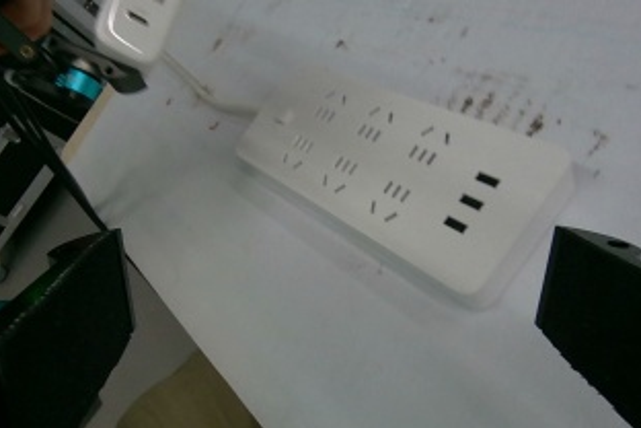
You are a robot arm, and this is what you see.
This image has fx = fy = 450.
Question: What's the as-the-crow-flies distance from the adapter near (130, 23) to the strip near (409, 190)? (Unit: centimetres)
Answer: 16.1 centimetres

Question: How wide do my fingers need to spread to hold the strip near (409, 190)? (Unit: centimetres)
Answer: 8.5 centimetres

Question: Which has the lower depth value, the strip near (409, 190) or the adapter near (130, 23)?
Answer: The adapter

